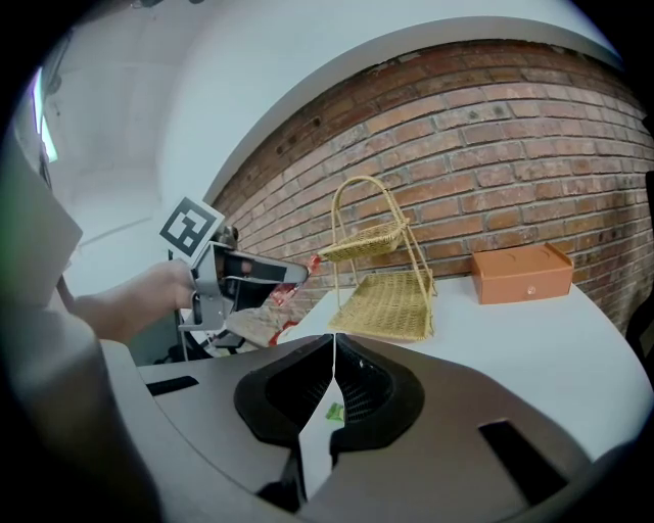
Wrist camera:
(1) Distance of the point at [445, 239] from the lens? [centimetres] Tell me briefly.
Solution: The distance from the camera to the point at [445, 239] is 39.3 cm.
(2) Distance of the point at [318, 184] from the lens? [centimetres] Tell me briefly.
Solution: The distance from the camera to the point at [318, 184] is 51.9 cm.
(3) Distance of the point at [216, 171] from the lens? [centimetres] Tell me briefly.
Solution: The distance from the camera to the point at [216, 171] is 55.7 cm.
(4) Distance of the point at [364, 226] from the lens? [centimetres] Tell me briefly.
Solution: The distance from the camera to the point at [364, 226] is 49.9 cm.
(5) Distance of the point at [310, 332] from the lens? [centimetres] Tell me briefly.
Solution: The distance from the camera to the point at [310, 332] is 42.8 cm.
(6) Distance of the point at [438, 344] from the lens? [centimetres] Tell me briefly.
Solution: The distance from the camera to the point at [438, 344] is 24.2 cm.
